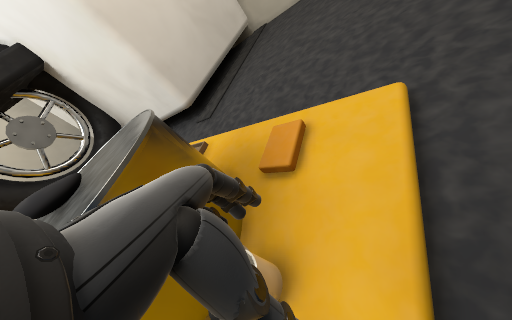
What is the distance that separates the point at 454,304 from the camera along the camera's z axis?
26.2 cm

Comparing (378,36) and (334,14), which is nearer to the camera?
(378,36)

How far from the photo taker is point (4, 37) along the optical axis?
1338mm

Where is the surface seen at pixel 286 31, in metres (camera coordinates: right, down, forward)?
(0.228, -0.961, 1.422)

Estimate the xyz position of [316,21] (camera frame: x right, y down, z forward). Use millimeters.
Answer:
(375, -860, 1180)

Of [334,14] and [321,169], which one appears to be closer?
[321,169]

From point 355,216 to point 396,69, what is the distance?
494 millimetres

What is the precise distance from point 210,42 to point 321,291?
1.759 meters

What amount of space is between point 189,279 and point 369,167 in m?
0.412

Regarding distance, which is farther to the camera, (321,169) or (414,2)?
(414,2)

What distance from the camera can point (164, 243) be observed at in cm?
6.5

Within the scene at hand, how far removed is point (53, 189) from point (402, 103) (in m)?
0.771

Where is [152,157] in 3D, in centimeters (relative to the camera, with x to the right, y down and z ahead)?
(-19.1, -0.5, 35.1)

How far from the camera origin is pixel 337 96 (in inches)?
25.87

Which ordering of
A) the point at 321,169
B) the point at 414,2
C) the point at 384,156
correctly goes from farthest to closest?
the point at 414,2 → the point at 321,169 → the point at 384,156

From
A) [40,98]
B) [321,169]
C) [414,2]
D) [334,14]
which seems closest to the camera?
[321,169]

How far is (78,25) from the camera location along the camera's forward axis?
1039mm

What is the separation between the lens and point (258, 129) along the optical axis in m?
0.742

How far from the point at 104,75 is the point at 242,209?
1.675m

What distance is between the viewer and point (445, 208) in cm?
32.5

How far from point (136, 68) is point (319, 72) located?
3.584ft

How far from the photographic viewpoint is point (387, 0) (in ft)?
2.717

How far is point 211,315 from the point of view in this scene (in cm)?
8.8
